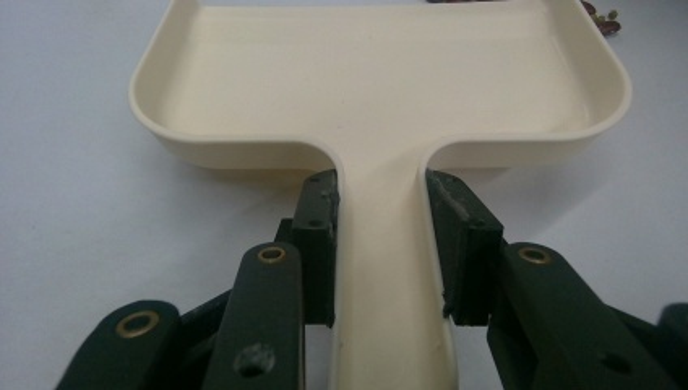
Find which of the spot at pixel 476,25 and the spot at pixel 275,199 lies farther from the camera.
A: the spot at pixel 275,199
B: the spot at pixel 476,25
B
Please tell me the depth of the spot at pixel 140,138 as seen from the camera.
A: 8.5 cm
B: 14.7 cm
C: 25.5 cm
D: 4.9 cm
B
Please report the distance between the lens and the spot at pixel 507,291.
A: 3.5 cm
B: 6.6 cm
B
